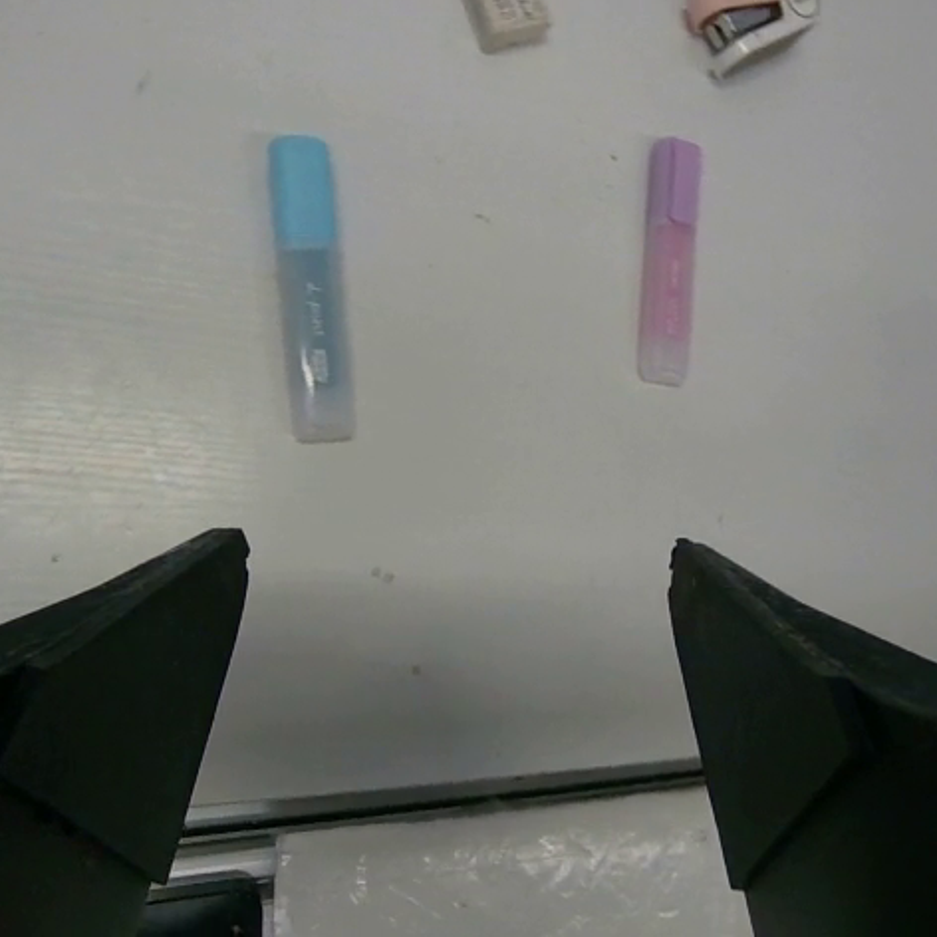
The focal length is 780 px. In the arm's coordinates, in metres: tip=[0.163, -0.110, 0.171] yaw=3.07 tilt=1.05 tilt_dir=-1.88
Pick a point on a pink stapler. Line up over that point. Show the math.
Pink stapler: pixel (747, 22)
Where the gripper would land: (310, 557)
Gap right in the image ≈ 0.197 m
Gap up in the image ≈ 0.263 m
Image right, in the arm's axes = (cos(yaw), sin(yaw)) = (cos(3.07), sin(3.07)) = (-0.997, 0.072)
Image up, in the arm's axes = (-sin(yaw), cos(yaw)) = (-0.072, -0.997)
Move = gap right × image right + gap up × image up = 0.197 × (-0.997, 0.072) + 0.263 × (-0.072, -0.997) = (-0.215, -0.248) m
Goal = tip + move = (0.163, -0.110) + (-0.215, -0.248) = (-0.052, -0.358) m
Length of the move = √((-0.215)² + (-0.248)²) = 0.328 m
Lined up before the move (within 0.02 m)? 0.328 ≥ 0.02, so no
